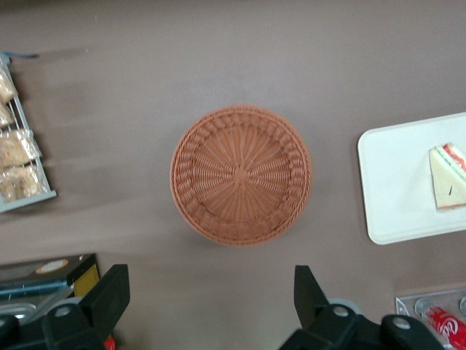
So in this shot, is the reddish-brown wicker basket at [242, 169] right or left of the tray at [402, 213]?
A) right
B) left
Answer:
B) left
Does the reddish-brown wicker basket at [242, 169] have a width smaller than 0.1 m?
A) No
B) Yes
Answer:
A) No
